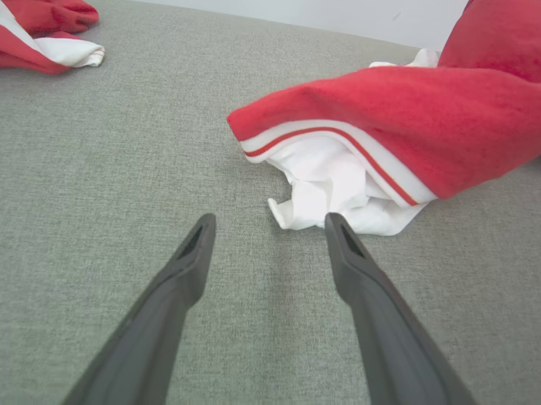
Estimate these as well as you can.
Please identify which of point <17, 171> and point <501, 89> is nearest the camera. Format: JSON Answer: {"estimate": "point <501, 89>"}
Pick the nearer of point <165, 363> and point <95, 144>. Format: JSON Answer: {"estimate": "point <165, 363>"}
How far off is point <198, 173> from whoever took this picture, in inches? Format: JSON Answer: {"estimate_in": 6.5}
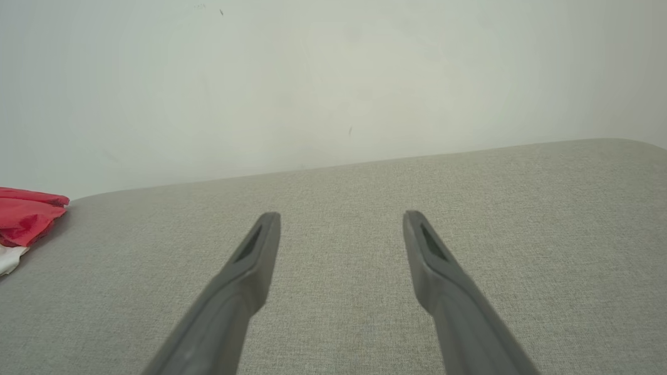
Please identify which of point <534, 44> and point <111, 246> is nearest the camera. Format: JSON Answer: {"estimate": "point <111, 246>"}
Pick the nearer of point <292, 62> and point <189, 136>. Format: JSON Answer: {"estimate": "point <292, 62>"}
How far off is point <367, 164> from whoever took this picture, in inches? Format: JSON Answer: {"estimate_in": 18.1}
